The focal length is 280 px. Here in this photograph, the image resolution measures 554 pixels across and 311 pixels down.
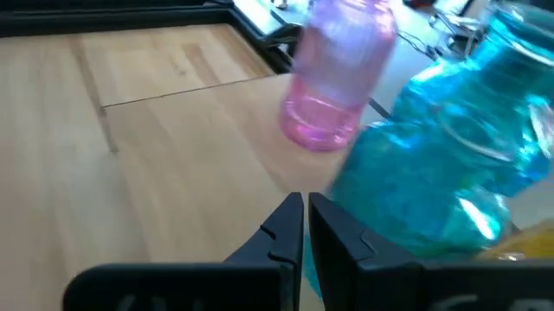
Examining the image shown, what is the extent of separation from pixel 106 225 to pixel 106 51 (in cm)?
24.0

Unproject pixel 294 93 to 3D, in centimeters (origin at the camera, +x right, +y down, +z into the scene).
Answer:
(0.9, -4.6, 20.9)

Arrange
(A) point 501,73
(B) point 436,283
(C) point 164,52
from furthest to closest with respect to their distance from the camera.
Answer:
(C) point 164,52 → (A) point 501,73 → (B) point 436,283

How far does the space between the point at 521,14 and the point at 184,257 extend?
0.635ft

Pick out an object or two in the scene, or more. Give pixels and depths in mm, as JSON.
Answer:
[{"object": "pink vase", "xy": [341, 78], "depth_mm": 181}]

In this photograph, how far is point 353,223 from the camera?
0.253 feet

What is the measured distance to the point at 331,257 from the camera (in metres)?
0.08

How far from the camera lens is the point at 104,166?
0.756ft

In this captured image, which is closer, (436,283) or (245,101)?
(436,283)

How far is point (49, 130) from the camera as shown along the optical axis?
24.4 cm

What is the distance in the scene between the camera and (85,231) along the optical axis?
7.58 inches

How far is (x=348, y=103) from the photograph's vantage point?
195mm

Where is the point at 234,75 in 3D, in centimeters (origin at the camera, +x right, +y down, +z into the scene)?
(-6.1, -10.0, 35.1)

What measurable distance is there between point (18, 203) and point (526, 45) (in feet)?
1.01

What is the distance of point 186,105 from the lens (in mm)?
231

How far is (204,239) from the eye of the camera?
0.16 metres

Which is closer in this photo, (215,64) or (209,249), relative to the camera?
(209,249)

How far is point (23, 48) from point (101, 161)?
0.20m
